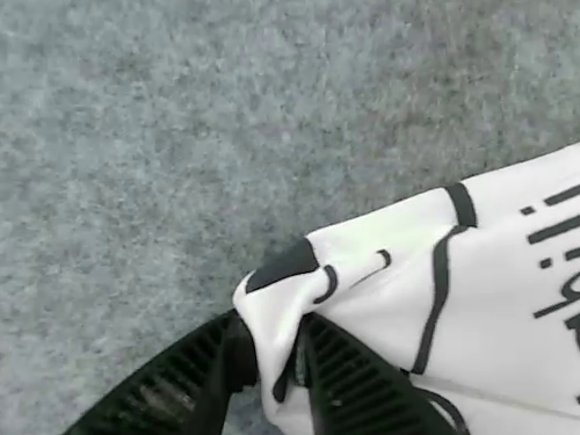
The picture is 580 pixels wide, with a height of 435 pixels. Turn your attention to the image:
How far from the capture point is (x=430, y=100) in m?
0.134

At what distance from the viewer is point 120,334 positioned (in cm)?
12.2

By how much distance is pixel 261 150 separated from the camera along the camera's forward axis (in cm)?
12.7

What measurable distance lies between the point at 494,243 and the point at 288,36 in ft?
0.227

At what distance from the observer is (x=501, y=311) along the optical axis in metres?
0.125

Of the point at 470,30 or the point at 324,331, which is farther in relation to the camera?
the point at 470,30

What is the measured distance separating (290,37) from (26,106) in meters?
0.064

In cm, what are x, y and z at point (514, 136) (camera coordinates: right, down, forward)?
(5.7, -2.1, 13.6)

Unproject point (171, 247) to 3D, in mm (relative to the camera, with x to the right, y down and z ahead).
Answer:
(-28, 7, 124)

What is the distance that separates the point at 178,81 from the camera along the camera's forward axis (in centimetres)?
12.5

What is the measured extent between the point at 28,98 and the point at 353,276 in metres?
0.085

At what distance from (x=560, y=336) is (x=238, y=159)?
0.284ft

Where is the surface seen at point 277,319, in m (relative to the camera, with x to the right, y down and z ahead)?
(-0.003, 0.023, 0.118)

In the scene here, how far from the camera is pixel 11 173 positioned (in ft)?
0.391

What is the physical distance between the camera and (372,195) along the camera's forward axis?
0.131m

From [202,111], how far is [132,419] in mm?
70

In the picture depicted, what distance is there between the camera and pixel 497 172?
0.130m

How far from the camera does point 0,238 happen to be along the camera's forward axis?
119 mm

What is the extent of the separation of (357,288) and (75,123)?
0.247 ft
